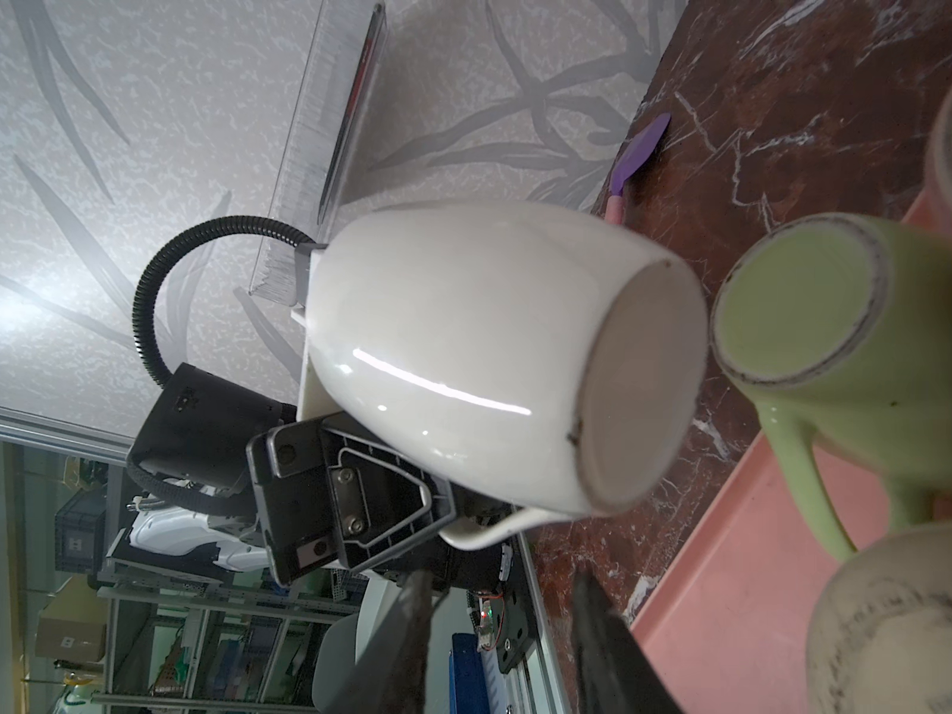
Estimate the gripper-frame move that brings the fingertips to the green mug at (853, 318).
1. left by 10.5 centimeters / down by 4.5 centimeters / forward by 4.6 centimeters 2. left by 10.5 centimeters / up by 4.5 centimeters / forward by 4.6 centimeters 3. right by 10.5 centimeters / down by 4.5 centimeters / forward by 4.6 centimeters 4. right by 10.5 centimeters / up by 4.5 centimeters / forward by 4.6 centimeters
4

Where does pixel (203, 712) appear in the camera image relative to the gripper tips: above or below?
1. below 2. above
1

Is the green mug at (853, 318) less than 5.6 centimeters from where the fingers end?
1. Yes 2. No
2

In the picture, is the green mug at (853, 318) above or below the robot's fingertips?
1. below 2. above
2

